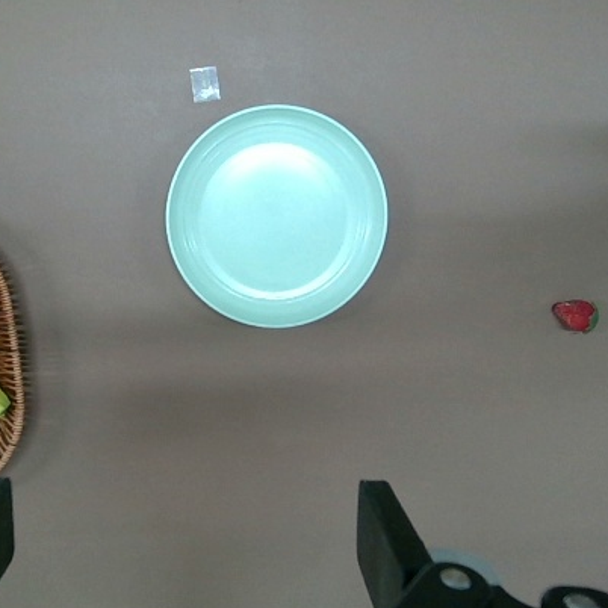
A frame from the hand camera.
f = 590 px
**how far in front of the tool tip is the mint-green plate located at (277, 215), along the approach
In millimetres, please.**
about 385 millimetres

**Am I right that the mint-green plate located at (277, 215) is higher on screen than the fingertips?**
yes

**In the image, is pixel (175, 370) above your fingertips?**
yes

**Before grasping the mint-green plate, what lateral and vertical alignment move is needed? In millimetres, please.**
right by 59 millimetres, then up by 80 millimetres

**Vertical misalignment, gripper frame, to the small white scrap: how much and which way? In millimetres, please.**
up by 197 millimetres

